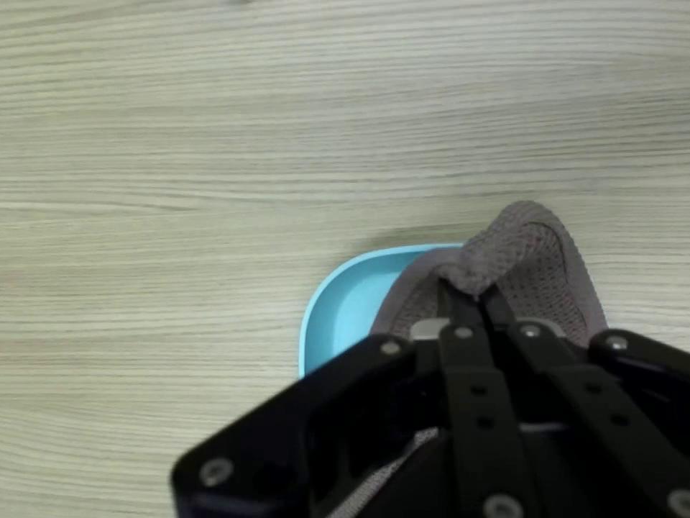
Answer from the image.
Looking at this photo, is the point at x=350, y=228 or the point at x=50, y=467 farther from where the picture was taken?
1) the point at x=350, y=228
2) the point at x=50, y=467
2) the point at x=50, y=467
Distance, the point at x=50, y=467 to the point at x=49, y=357?
1) 22 millimetres
2) 89 millimetres
3) 178 millimetres
4) 44 millimetres
2) 89 millimetres
Say which is nearer to the lens: the point at x=49, y=357 or the point at x=372, y=97.
1) the point at x=49, y=357
2) the point at x=372, y=97
2) the point at x=372, y=97
How far off is the point at x=460, y=70 from the point at x=263, y=191?
1) 150 millimetres
2) 1028 millimetres
3) 541 millimetres
4) 285 millimetres
1) 150 millimetres
Identify the one closer to the camera: the point at x=460, y=70 or the point at x=76, y=282.
1) the point at x=460, y=70
2) the point at x=76, y=282
1) the point at x=460, y=70
Depth to the point at x=263, y=191, please.
1) 764 millimetres
2) 359 millimetres
2) 359 millimetres
